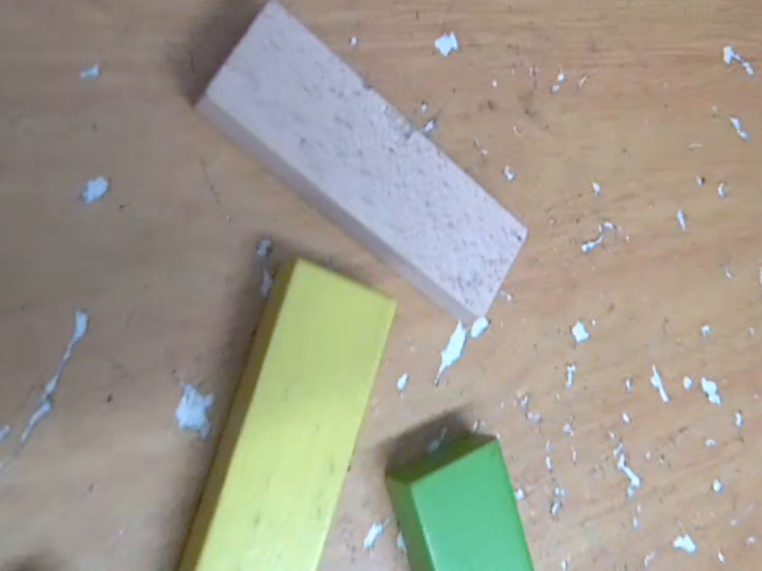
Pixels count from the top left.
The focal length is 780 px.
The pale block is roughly 3.2 cm across.
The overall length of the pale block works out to 8.9 cm.
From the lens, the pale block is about 19.7 cm away.
